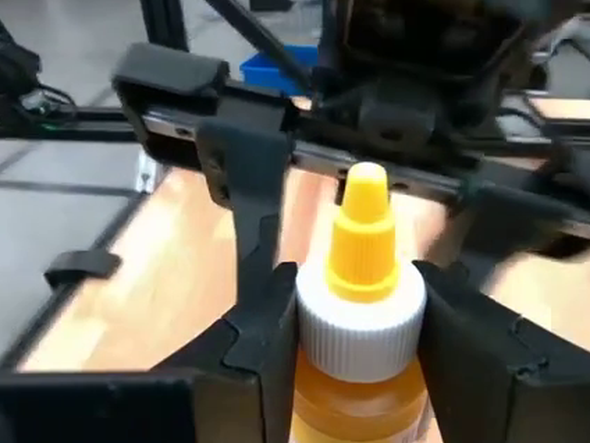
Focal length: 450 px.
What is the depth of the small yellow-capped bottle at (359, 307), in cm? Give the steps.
Real size ≈ 2.3 cm
Edge pixels: (299, 307), (423, 307)
Size in pixels = 423 − 299 = 124 px
Depth = focal length × real size / size in pixels = 450 × 2.3 / 124 = 8.3 cm
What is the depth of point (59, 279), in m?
0.38
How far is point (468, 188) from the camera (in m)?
0.15
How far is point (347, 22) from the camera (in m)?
0.13
